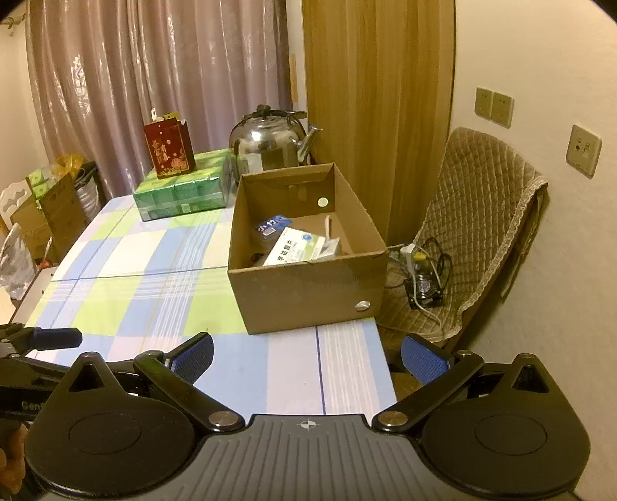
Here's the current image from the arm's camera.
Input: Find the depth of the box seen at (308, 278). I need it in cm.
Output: around 36.7 cm
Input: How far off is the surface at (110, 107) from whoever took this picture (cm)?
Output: around 125.2 cm
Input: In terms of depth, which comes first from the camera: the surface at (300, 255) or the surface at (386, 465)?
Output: the surface at (386, 465)
